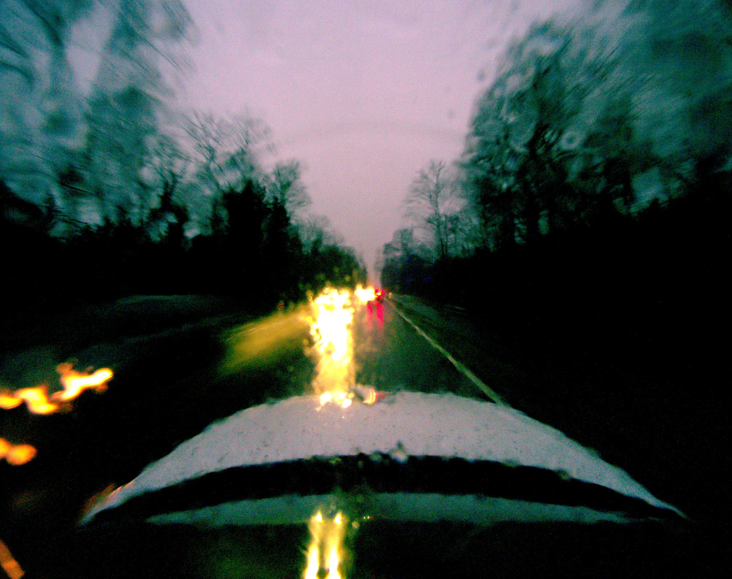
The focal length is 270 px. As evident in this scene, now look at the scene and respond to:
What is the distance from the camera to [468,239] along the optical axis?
79.7 feet

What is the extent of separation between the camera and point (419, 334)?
10.1m

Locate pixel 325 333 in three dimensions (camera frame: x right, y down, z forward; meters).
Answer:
(-1.58, 1.55, 9.41)

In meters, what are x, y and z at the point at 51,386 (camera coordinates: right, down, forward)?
(-3.73, 1.13, 3.20)

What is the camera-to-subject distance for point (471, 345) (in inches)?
301

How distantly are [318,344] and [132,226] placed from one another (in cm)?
1866

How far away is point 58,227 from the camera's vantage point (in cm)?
1394

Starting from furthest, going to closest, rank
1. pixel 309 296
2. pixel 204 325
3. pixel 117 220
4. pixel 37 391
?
pixel 309 296, pixel 117 220, pixel 204 325, pixel 37 391

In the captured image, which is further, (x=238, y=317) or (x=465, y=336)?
(x=465, y=336)

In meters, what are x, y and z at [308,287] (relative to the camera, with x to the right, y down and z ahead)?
(-11.17, -0.01, 48.62)

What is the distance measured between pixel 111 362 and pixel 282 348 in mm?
4145

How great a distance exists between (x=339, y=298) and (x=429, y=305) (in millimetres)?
8543

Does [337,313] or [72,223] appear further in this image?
[337,313]

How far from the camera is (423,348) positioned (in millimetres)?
6984

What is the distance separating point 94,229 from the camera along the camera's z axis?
16.4 m

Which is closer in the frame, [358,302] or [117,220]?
[117,220]

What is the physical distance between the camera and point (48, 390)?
10.3 feet

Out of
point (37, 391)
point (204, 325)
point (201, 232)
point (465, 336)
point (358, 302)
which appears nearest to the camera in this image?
point (37, 391)

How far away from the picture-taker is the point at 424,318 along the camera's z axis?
15.0m

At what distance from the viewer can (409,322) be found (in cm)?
1308

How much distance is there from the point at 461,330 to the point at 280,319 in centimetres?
1141

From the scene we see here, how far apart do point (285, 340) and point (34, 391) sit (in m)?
5.30

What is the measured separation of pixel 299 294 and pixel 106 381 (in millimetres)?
35277
